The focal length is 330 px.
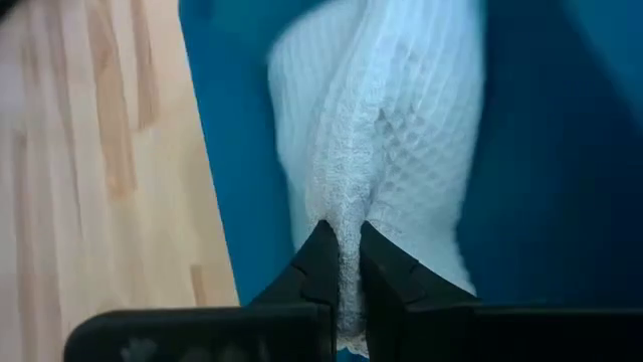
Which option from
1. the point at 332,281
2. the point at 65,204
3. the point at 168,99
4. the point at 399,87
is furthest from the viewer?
the point at 65,204

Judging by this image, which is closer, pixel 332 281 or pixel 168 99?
pixel 332 281

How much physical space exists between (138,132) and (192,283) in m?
0.148

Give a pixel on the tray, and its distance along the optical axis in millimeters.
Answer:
(531,151), 155 millimeters

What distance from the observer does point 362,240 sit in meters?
0.090

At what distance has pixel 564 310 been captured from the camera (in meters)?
0.036

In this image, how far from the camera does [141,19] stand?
0.315m

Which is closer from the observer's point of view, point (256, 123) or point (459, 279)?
point (459, 279)

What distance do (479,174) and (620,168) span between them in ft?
0.180

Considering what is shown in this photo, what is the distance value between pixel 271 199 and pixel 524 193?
122 mm

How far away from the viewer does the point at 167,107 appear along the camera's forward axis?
0.280m

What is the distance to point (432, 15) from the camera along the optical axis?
13.1cm

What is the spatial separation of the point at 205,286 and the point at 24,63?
16.15 inches

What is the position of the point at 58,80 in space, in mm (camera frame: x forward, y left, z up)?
(369, 298, 113)

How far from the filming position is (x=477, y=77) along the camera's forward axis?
14.7cm

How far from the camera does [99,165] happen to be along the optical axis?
1.028 ft

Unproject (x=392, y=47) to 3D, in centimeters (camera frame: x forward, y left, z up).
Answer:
(12.1, -2.7, 4.9)

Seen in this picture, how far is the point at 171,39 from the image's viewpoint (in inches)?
11.43
